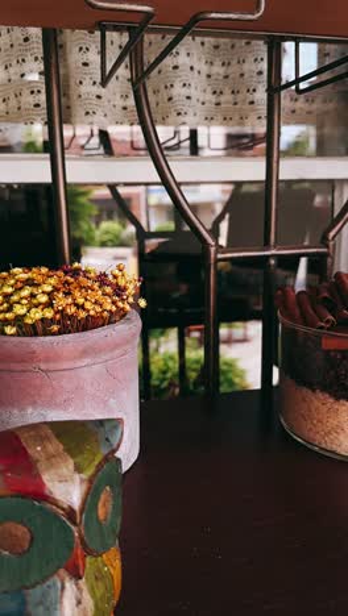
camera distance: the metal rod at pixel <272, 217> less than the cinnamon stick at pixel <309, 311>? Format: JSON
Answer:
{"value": false}
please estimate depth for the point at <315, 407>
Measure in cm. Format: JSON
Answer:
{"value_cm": 65.5}
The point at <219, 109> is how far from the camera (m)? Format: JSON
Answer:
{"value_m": 0.980}
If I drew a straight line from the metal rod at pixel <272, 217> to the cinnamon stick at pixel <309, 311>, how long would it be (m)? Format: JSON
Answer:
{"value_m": 0.150}
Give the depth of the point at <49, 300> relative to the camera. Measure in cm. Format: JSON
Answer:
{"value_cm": 61.6}
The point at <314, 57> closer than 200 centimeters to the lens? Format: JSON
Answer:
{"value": true}
